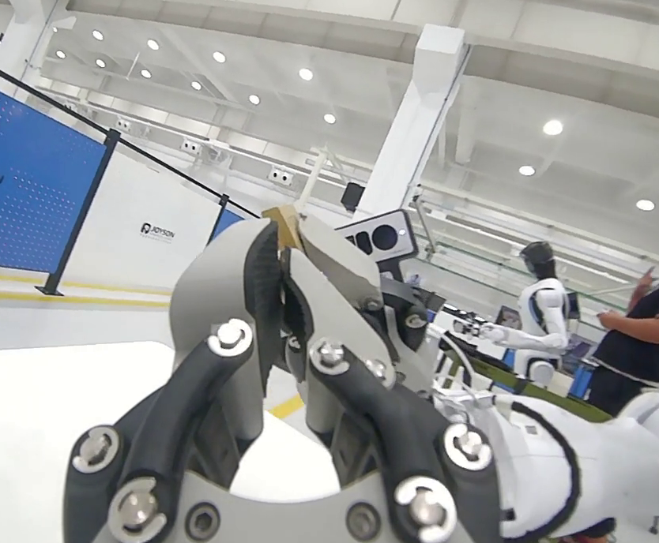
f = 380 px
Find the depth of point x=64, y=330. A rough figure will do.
The distance between the lens and point x=64, y=330 is 187 centimeters.
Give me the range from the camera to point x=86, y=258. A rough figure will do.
The distance from the camera to point x=86, y=258 is 244 centimeters.
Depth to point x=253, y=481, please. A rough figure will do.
From the viewpoint of this photo, point x=253, y=481 is 48 centimeters away.
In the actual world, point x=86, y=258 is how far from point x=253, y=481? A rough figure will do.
Measured point to point, point x=86, y=258 and point x=253, y=481 are 254 centimeters apart.
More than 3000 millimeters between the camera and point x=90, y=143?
No
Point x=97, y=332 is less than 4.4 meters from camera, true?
Yes
